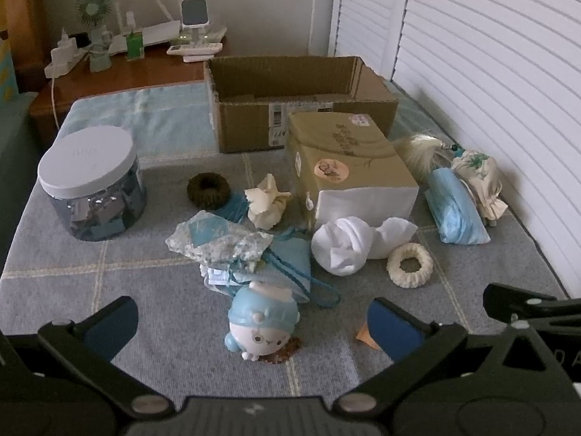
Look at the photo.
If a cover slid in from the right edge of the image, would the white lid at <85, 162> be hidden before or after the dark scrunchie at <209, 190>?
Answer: after
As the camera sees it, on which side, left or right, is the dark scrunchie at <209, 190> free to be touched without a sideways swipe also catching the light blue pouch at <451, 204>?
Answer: left
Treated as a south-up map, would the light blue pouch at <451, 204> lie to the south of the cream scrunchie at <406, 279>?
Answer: yes
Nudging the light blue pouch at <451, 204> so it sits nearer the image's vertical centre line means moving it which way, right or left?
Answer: left
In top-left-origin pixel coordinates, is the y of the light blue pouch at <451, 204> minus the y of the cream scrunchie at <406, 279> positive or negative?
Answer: negative
